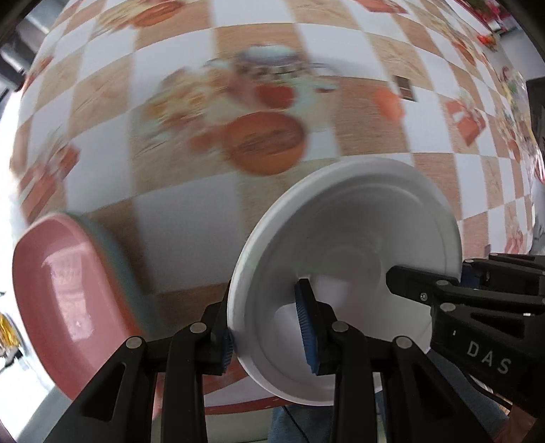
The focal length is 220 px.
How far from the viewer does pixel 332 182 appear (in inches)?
3.36

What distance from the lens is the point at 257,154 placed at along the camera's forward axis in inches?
3.68

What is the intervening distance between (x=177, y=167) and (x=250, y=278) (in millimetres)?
59

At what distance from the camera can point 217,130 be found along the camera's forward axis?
9.1cm

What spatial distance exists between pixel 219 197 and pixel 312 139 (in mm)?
51

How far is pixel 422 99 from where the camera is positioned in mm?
102

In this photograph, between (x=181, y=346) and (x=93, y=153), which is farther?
(x=93, y=153)

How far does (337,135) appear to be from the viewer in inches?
3.81

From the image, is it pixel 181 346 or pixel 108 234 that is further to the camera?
pixel 108 234

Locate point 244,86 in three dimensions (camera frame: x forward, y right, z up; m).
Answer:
(0.091, -0.013, 0.066)

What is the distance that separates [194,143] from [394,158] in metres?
0.10

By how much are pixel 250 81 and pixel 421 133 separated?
104mm

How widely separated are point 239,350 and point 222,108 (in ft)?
0.37

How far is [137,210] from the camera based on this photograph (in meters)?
0.09

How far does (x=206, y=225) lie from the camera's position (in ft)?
0.30

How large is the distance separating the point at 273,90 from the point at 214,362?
4.69 inches

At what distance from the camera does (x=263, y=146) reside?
0.09 meters

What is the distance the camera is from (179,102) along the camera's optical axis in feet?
0.29

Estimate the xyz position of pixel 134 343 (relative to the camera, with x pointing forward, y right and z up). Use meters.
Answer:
(0.062, -0.054, -0.047)

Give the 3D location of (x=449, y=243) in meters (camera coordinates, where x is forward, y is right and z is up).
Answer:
(0.095, 0.103, -0.011)
